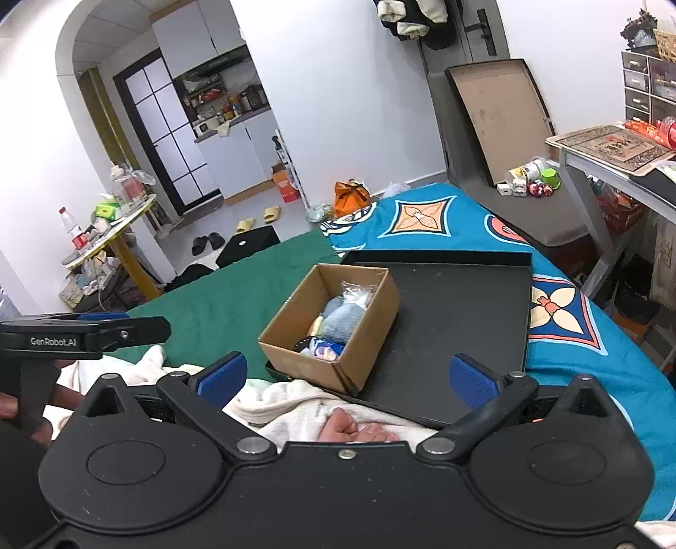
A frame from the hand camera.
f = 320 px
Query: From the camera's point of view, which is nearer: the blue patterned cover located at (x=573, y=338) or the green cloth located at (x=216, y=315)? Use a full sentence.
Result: Looking at the blue patterned cover located at (x=573, y=338) and the green cloth located at (x=216, y=315), the camera sits closer to the blue patterned cover.
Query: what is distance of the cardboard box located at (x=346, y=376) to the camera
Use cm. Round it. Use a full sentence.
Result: Measured from the camera, the cardboard box located at (x=346, y=376) is 41 cm away.
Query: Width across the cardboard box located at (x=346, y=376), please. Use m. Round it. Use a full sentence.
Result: The cardboard box located at (x=346, y=376) is roughly 0.18 m across.
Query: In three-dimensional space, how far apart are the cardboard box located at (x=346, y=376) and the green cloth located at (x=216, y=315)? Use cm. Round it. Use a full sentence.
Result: The vector from the cardboard box located at (x=346, y=376) to the green cloth located at (x=216, y=315) has a length of 48 cm.
